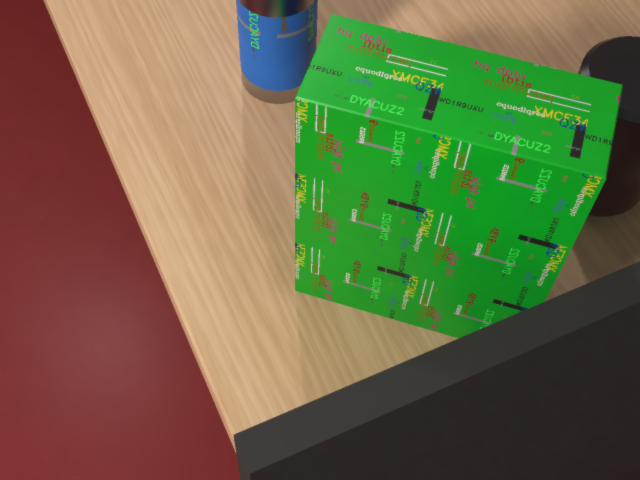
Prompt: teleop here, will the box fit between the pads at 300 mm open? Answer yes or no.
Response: Yes

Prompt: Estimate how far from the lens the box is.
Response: ~454 mm

